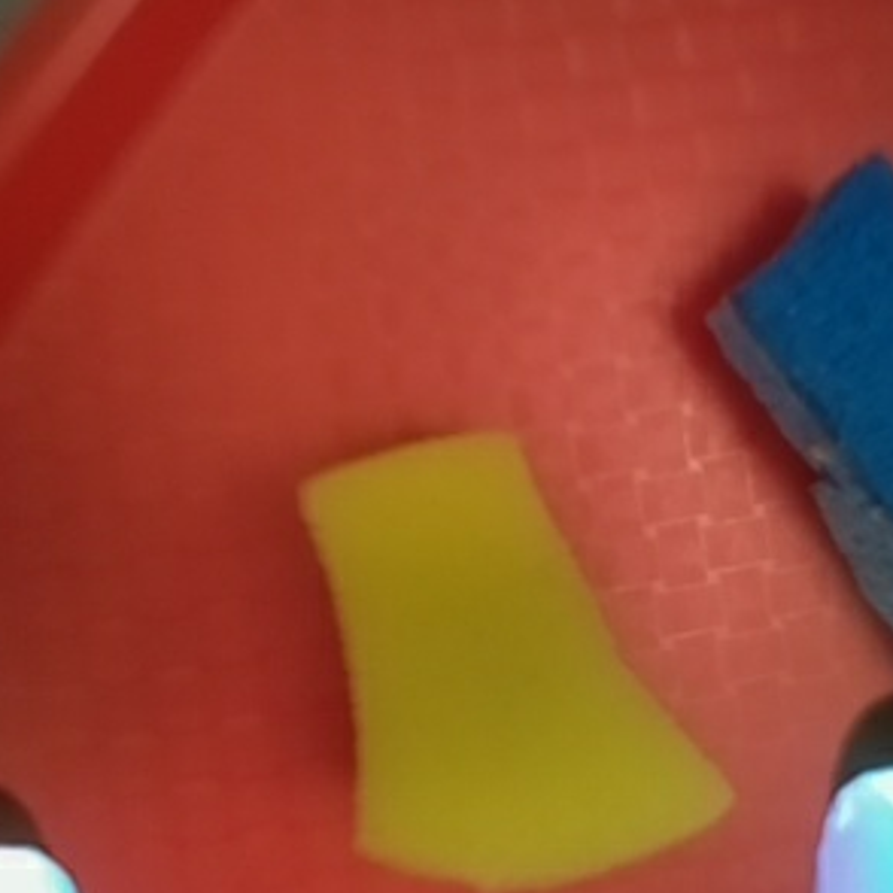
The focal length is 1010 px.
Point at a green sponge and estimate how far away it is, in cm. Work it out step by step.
Location: (490, 669)
Edge pixels: (428, 440), (564, 881)
Size in pixels = sqrt((564 - 428)^2 + (881 - 440)^2) = 461 px
Physical size: about 5.1 cm
Depth = focal length * physical size / size in pixels = 1010 * 5.1 / 461 = 11.2 cm
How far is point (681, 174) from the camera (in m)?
0.137
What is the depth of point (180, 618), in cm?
13.3
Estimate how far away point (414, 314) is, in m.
0.135
